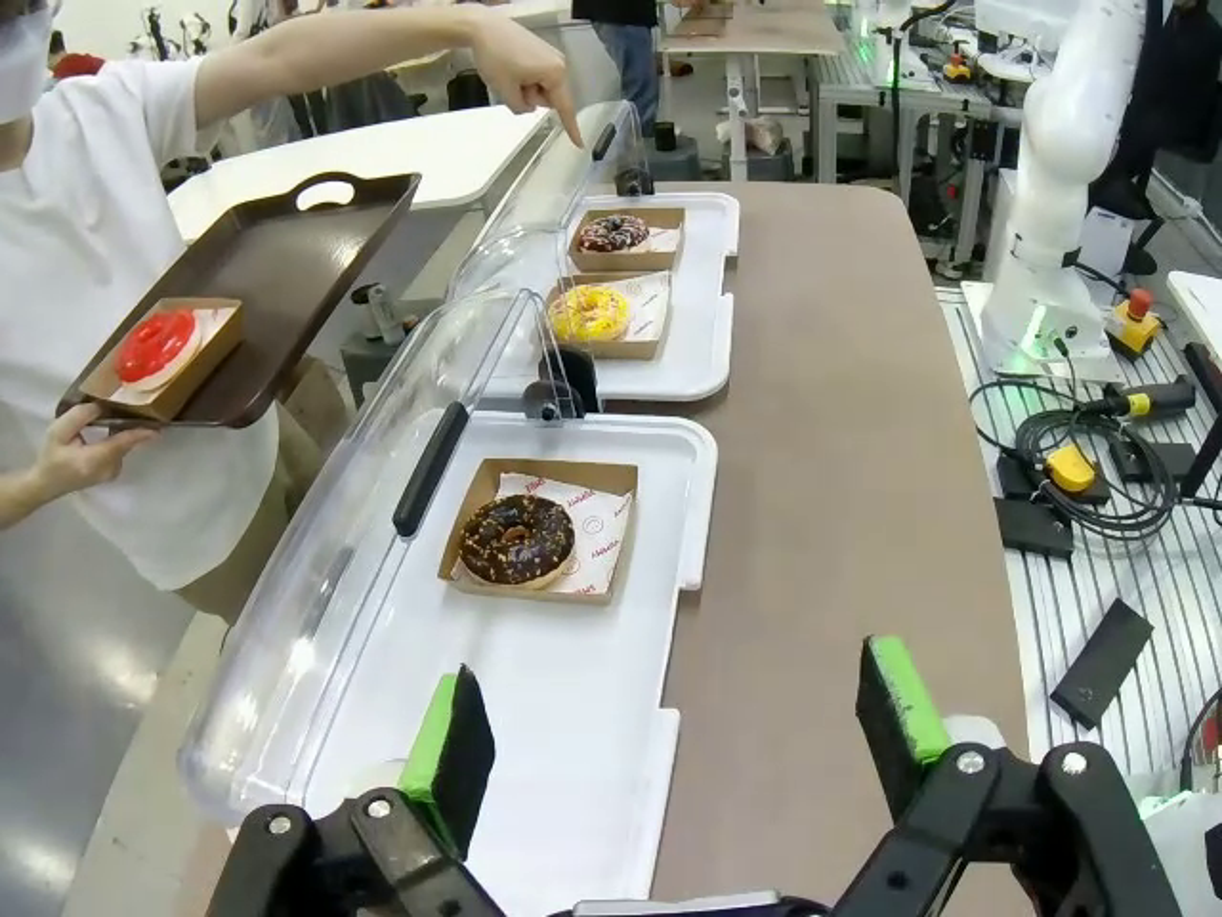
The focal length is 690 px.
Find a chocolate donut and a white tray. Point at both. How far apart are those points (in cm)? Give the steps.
Chocolate donut: pixel (520, 535), depth: about 54.8 cm
White tray: pixel (569, 673), depth: about 48.1 cm
Gap in the image plane: about 10.2 cm
Depth gap = 54.8 - 48.1 = 6.7 cm
Distance = sqrt(gap in the image plane^2 + depth gap^2) = sqrt(10.2^2 + 6.7^2) = 12.2 cm
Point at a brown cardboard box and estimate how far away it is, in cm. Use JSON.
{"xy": [613, 478], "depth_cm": 59.0}
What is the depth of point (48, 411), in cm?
50.6
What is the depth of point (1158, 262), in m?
2.300
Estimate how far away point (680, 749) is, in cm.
44.4
